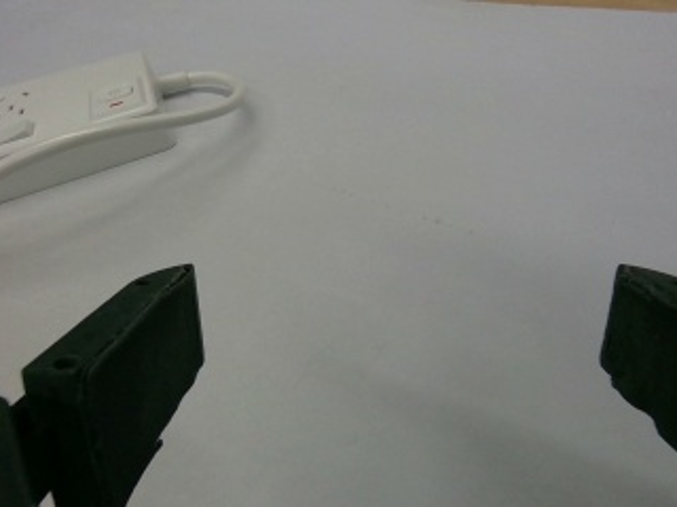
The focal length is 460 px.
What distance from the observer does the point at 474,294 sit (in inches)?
6.38

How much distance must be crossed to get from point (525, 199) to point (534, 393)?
89 millimetres

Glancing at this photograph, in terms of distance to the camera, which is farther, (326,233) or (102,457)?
(326,233)

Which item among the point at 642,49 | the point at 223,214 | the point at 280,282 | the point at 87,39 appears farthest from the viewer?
the point at 87,39

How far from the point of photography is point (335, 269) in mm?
180

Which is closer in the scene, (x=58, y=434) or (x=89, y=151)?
(x=58, y=434)

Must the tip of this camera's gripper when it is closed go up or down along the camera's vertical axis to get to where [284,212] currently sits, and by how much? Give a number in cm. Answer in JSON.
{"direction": "up", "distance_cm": 2.5}

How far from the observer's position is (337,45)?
1.055ft

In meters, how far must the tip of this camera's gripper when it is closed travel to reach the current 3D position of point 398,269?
0.064

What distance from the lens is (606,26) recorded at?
11.43 inches

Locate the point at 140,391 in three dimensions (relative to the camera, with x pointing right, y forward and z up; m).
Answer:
(-0.030, 0.072, -0.021)

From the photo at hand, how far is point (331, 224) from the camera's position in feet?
0.649

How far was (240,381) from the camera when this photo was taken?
6.01 inches

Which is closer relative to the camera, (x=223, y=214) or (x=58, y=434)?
(x=58, y=434)

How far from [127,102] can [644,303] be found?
25.0 centimetres

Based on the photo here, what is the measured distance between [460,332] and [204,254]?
110mm

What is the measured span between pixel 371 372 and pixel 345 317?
0.024m

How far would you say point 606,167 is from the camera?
0.648 ft

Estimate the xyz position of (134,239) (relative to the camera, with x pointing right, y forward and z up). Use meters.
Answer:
(-0.091, 0.210, 0.006)

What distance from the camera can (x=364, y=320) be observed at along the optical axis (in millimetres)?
162

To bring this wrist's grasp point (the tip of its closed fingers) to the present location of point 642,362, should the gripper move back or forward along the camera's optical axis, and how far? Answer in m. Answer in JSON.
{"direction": "back", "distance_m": 0.031}

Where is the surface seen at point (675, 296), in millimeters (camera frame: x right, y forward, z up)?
(57, 75, -7)

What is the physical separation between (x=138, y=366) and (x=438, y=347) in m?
0.102

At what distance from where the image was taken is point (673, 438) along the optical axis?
0.245ft

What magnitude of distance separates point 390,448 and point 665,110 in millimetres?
215

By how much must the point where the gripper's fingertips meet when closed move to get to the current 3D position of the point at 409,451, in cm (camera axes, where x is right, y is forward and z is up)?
(0.6, 1.7, -5.0)

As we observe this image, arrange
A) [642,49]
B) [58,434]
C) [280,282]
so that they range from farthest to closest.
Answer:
[642,49]
[280,282]
[58,434]
